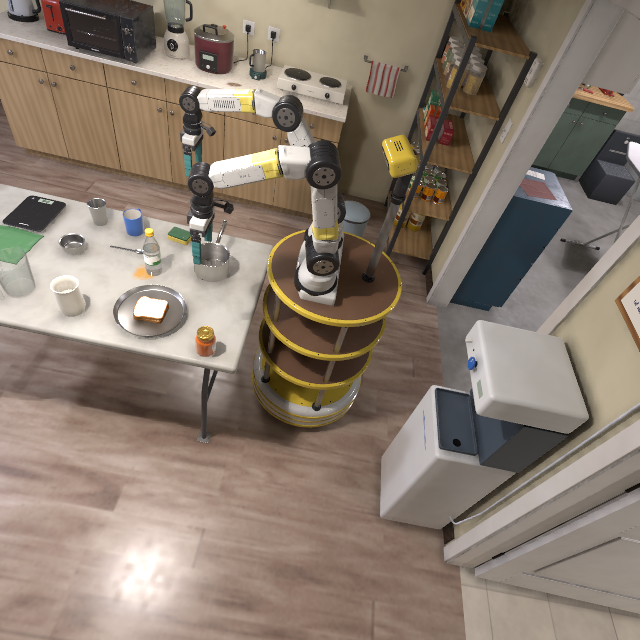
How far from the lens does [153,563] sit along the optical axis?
178.7cm

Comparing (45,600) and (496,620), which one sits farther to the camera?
(496,620)

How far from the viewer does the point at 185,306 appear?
170.3 cm

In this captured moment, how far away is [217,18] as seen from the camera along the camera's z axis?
3.023m

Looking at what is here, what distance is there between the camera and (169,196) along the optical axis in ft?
11.169

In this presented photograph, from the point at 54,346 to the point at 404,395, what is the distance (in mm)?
1989

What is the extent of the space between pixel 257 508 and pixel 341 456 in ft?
1.637

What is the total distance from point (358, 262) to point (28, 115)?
285.4 centimetres

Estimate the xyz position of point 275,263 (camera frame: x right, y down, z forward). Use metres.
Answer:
(-0.185, -0.234, 1.791)

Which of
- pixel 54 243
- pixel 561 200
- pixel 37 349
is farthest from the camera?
pixel 561 200

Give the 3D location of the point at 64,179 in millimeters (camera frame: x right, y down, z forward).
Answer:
(-1953, -1074, 3299)

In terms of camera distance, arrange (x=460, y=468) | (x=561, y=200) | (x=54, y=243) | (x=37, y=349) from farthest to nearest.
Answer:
(x=561, y=200), (x=37, y=349), (x=54, y=243), (x=460, y=468)

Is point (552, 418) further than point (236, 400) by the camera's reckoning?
No

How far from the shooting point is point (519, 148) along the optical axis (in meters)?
2.251

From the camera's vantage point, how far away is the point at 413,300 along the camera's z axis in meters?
3.143

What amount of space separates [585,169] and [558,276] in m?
1.979

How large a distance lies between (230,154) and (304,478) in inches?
90.86

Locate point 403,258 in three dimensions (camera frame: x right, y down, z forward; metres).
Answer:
(0.667, -0.491, 3.446)

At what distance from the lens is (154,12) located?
3042 millimetres

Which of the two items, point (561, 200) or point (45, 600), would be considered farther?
point (561, 200)

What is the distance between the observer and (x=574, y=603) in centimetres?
199.2

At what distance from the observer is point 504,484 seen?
167.6cm

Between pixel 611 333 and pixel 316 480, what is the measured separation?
1.445 m
